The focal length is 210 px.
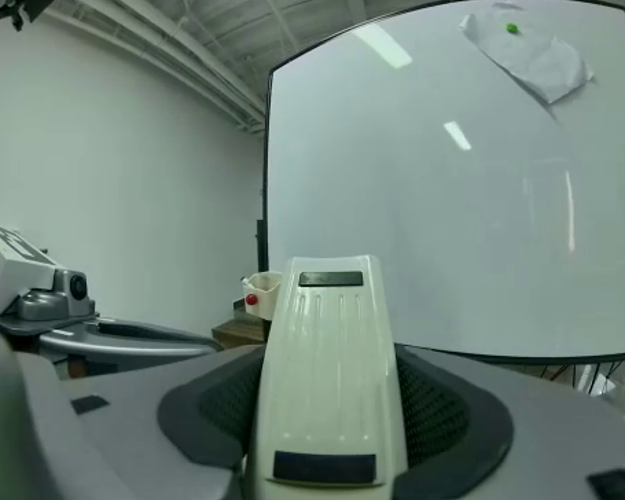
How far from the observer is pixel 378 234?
460 mm

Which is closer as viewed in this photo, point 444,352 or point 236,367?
point 236,367

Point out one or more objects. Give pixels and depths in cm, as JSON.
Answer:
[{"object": "whiteboard", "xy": [482, 195], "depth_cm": 32.1}, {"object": "cream eraser", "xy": [324, 360], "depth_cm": 9.0}]

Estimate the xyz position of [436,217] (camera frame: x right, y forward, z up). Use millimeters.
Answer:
(253, 381, 66)

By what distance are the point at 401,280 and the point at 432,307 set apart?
0.287 feet

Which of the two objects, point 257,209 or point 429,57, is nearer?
point 429,57

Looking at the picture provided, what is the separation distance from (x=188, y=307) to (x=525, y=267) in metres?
2.31

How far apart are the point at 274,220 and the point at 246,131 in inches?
97.82

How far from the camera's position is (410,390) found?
7.6 centimetres

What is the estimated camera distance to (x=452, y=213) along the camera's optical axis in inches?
14.19

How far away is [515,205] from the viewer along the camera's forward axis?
28.4 cm

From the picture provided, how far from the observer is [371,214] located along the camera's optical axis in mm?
466

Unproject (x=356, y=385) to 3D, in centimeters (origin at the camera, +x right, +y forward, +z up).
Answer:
(1.8, 8.1, -5.9)

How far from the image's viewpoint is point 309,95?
0.55 meters

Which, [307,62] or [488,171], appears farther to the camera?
[307,62]

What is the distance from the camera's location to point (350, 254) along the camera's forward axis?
506mm

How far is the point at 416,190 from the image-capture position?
1.310 feet

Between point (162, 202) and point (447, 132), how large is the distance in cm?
204.3
